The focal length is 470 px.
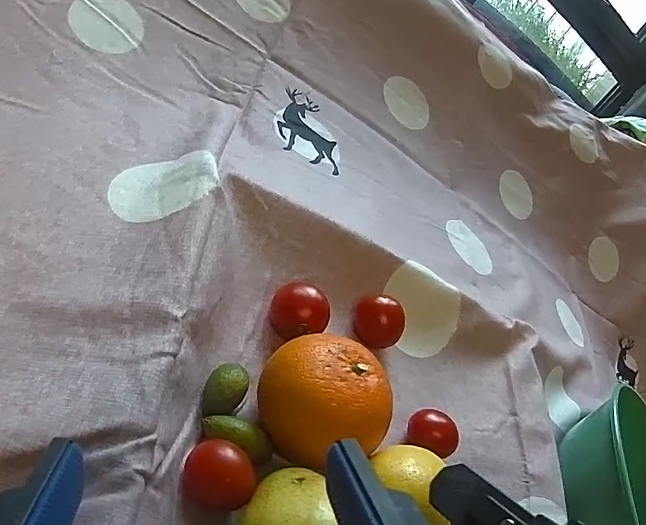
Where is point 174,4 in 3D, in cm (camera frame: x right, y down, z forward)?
(-11.8, -24.0, 36.6)

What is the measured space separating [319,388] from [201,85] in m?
0.28

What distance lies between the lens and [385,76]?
509 mm

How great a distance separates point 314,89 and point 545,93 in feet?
1.38

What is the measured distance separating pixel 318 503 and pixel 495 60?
2.054ft

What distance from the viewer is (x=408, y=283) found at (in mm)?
309

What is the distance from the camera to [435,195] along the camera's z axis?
0.48 m

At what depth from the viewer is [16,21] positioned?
0.25 m

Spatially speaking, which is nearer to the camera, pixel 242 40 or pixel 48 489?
pixel 48 489

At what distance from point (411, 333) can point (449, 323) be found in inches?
1.35

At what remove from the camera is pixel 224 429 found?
0.18m

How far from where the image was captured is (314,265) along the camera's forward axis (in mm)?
280

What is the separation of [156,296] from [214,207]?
7.0 centimetres

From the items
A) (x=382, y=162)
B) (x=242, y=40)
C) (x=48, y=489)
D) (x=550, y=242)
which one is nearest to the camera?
(x=48, y=489)

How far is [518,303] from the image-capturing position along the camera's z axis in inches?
17.74

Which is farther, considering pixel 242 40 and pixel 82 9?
pixel 242 40

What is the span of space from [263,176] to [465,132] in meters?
0.36

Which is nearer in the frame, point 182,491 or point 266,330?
point 182,491

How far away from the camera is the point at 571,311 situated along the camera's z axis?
1.812 ft

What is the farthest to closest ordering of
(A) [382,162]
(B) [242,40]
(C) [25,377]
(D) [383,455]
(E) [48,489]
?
(A) [382,162] → (B) [242,40] → (D) [383,455] → (C) [25,377] → (E) [48,489]

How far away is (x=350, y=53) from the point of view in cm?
48.8

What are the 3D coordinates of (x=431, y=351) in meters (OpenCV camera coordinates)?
(0.075, 0.058, 0.310)

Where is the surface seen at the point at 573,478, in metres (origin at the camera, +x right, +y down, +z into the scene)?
(0.185, 0.137, 0.270)
